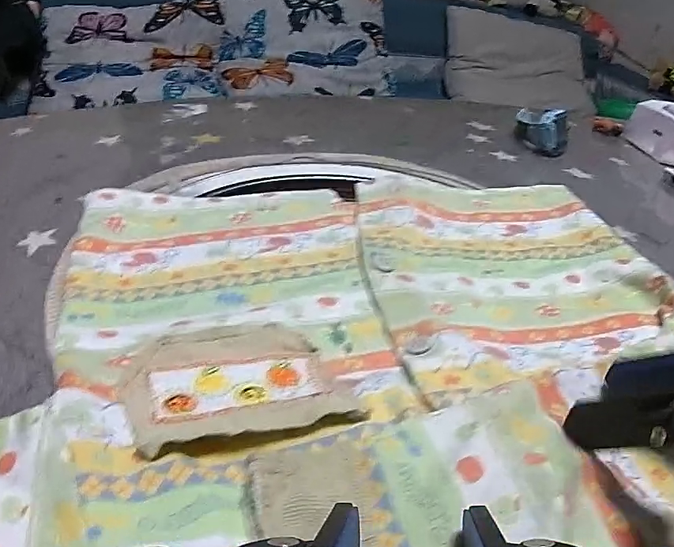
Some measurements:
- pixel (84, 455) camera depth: 0.170m.
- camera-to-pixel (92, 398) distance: 0.195m.
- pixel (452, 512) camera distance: 0.155m.
